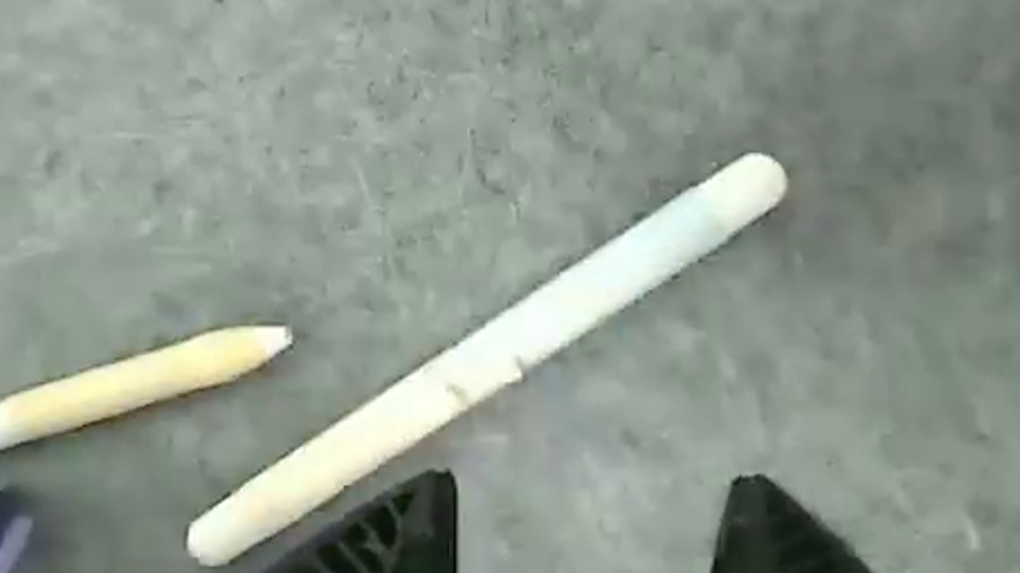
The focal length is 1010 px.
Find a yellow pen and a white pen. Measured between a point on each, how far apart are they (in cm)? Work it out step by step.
Yellow pen: pixel (55, 405), depth ~ 22.8 cm
White pen: pixel (490, 358), depth ~ 19.9 cm
Offset in the image plane ~ 10.0 cm
Depth offset = 22.8 - 19.9 = 2.9 cm
Straight-line distance = sqrt(offset in the image plane**2 + depth offset**2) = sqrt(10.0**2 + 2.9**2) = 10.4 cm
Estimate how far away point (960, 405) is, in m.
0.19
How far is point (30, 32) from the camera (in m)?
0.25
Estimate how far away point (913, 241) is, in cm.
19.2
